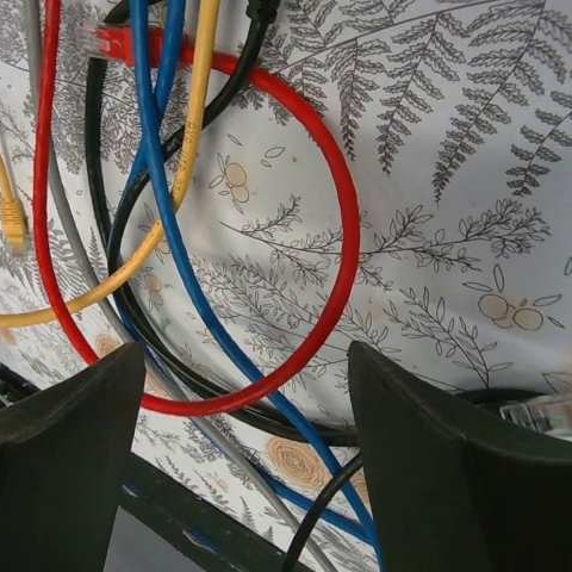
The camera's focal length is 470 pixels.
Input: how much to nudge the hand left or right for the yellow plug
Output: 14.8 centimeters left
Input: Give me the depth of the yellow plug.
Output: ~29.2 centimeters
